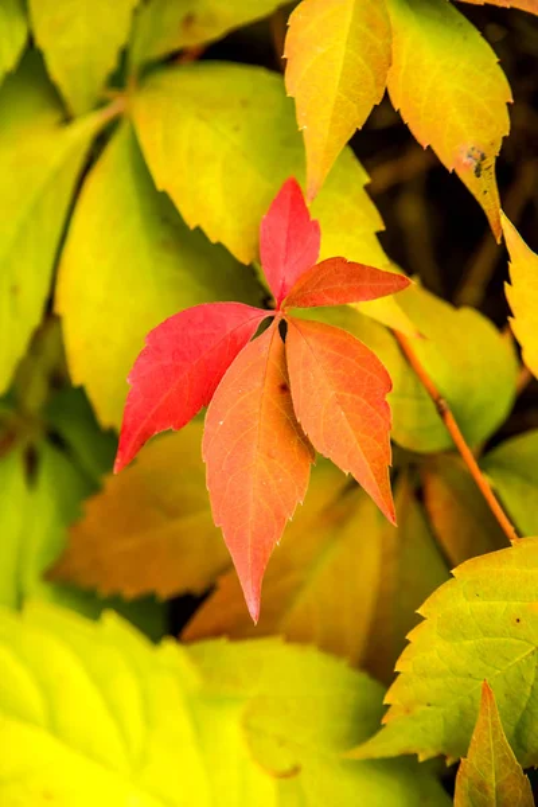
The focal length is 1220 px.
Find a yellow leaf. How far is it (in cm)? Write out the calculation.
Position in the image: (149, 526)
Edges: (98, 591), (201, 427)
Span in the image = √((201 − 98)² + (591 − 427)²) = 194 px
Actual span ≈ 4.7 cm
Distance from the camera = focal length × actual span ÷ span in the image = 1220 × 4.7 ÷ 194 = 29.6 cm
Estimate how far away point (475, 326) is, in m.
0.277
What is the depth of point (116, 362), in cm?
27.8
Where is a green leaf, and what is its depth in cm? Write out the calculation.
Position in the image: (129, 273)
Edges: (105, 424), (129, 128)
Span in the image = √((129 − 105)² + (424 − 128)²) = 297 px
Actual span ≈ 6.8 cm
Distance from the camera = focal length × actual span ÷ span in the image = 1220 × 6.8 ÷ 297 = 27.9 cm
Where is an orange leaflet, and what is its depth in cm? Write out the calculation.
Position in the image: (254, 457)
Edges: (252, 616), (273, 323)
Span in the image = √((273 − 252)² + (616 − 323)²) = 294 px
Actual span ≈ 5.3 cm
Distance from the camera = focal length × actual span ÷ span in the image = 1220 × 5.3 ÷ 294 = 22.0 cm
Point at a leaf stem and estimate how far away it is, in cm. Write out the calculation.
Position in the image: (457, 436)
Edges: (396, 331), (514, 538)
Span in the image = √((514 − 396)² + (538 − 331)²) = 238 px
Actual span ≈ 5.0 cm
Distance from the camera = focal length × actual span ÷ span in the image = 1220 × 5.0 ÷ 238 = 25.6 cm
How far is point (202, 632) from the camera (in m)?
0.289
